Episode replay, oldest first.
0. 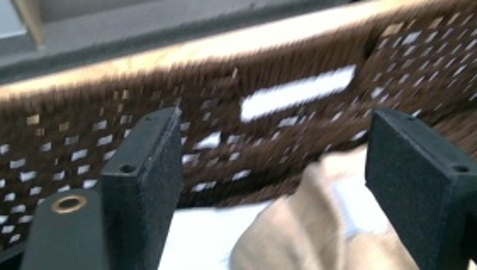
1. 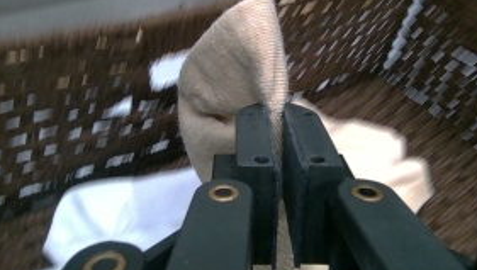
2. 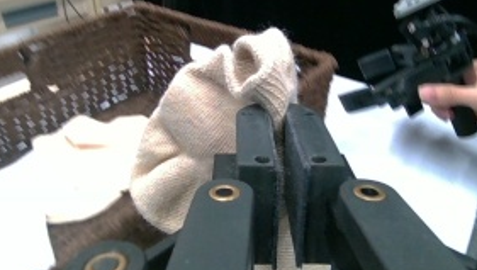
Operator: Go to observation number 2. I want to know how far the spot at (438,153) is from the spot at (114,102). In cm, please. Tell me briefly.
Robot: Best guess: 38.4 cm.
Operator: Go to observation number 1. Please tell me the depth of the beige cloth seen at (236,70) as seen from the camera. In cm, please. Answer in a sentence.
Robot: I'd estimate 12.2 cm.
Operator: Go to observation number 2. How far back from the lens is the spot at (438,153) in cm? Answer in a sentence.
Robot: That's 40.7 cm.
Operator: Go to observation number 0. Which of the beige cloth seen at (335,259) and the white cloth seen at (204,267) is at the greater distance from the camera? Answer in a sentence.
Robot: That's the white cloth.
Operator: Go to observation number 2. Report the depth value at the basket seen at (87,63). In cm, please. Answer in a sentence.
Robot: It's roughly 40.9 cm from the lens.
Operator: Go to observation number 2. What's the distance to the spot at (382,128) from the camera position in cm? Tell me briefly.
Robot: Depth: 44.4 cm.
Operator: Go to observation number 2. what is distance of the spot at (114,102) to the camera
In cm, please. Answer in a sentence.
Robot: That's 45.8 cm.
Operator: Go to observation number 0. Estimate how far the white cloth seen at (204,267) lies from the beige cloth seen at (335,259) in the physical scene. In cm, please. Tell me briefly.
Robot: roughly 7.4 cm
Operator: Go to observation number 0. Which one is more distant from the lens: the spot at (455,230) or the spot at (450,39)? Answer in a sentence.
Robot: The spot at (450,39) is farther.
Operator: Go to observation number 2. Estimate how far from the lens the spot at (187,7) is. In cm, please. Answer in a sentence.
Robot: Its depth is about 162.2 cm.
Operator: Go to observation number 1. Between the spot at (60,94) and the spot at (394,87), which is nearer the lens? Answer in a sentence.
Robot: The closer one is the spot at (60,94).
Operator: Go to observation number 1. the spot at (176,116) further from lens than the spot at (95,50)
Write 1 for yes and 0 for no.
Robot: 1
